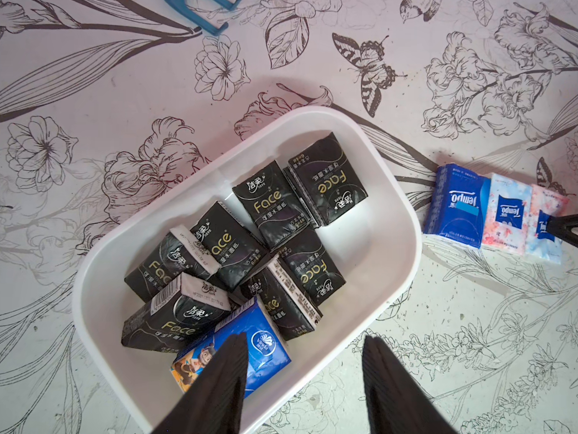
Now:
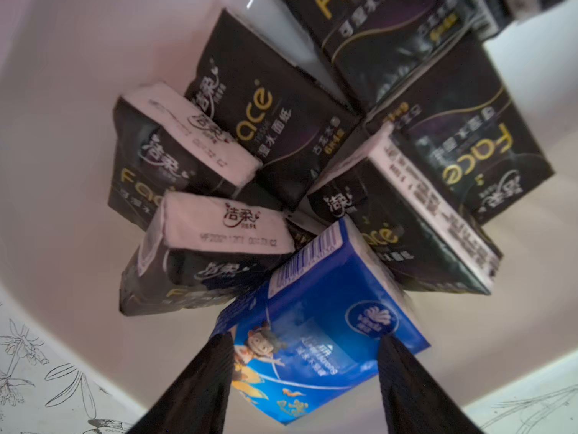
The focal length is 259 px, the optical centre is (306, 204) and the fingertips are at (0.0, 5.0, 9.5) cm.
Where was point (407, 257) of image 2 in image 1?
[283, 314]
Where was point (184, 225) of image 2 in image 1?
[187, 286]
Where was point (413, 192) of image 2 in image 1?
[284, 282]
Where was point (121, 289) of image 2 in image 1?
[124, 330]
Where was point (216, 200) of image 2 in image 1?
[199, 279]
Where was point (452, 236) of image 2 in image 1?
[299, 303]
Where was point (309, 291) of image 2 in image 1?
[236, 325]
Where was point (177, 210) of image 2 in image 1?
[185, 280]
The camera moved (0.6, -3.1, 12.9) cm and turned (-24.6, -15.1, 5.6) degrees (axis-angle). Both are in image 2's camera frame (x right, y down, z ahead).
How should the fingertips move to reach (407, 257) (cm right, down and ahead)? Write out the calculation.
Same point in image 1: (283, 314)
Lens distortion: small, but non-square pixels can throw off triangulation
Depth ~ 9.2 cm
Right of the camera = (x - centre x) * depth / focal length = (407 - 306) * 9.2 / 259 = 3.6 cm
Down from the camera = (y - centre y) * depth / focal length = (257 - 204) * 9.2 / 259 = 1.9 cm
From the fingertips = (right, down, depth) - fingertips = (3.6, 1.9, 9.2) - (0.0, 5.0, 9.5) = (3.6, -3.1, -0.3) cm
Would closing now pinch that exact spot? no
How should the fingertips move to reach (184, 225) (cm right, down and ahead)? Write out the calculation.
Same point in image 1: (187, 286)
Lens distortion: small
Corrected for the turn = (187, 286) rotated by (24.6, 15.1, -5.6) degrees = (269, 177)
Parallax in x = 269 - 184 = 85 px
Pixels from centre = 269 - 306 = -37 px
Depth = (focal length * move right - pixels from centre * move ahead) / parallax = (259 * 0.6 - (-37) * 12.9) / 85 = (155.4 - (-477.3)) / 85 = 632.7 / 85 = 7.4 cm
Right of the camera = (x - centre x) * depth / focal length = (184 - 306) * 7.4 / 259 = -3.5 cm
Down from the camera = (y - centre y) * depth / focal length = (225 - 204) * 7.4 / 259 = 0.6 cm
From the fingertips = (right, down, depth) - fingertips = (-3.5, 0.6, 7.4) - (0.0, 5.0, 9.5) = (-3.5, -4.4, -2.1) cm
Would closing now pinch that exact spot? no
